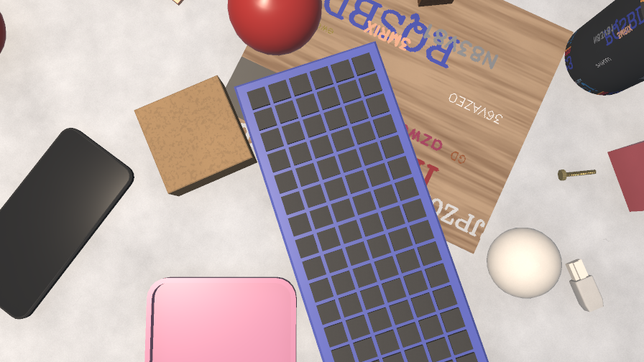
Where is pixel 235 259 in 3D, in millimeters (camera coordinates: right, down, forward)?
(-75, 68, 446)

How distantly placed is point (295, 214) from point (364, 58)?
147 millimetres

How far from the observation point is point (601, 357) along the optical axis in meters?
0.44

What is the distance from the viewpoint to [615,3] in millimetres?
384

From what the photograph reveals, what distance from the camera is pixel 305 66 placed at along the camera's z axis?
446 millimetres

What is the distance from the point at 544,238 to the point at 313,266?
0.604ft

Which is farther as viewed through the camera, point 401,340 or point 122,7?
point 122,7

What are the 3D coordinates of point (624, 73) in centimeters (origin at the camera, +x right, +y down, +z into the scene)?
(23.4, -8.3, 39.8)

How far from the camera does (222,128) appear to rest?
42.3 cm

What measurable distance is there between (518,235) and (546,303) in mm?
83

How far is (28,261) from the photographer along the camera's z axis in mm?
438

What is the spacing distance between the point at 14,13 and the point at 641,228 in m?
0.59

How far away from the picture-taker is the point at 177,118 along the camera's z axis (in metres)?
0.42

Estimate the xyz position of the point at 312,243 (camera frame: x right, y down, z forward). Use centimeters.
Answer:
(-0.8, 5.2, 42.9)

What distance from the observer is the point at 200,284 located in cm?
44.1

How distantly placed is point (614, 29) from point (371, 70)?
18.5 centimetres

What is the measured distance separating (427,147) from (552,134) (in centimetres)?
11.2

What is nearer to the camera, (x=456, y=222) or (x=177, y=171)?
(x=177, y=171)

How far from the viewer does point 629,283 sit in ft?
1.45

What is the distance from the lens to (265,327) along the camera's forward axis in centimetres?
43.7

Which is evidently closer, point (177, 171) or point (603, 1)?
point (177, 171)
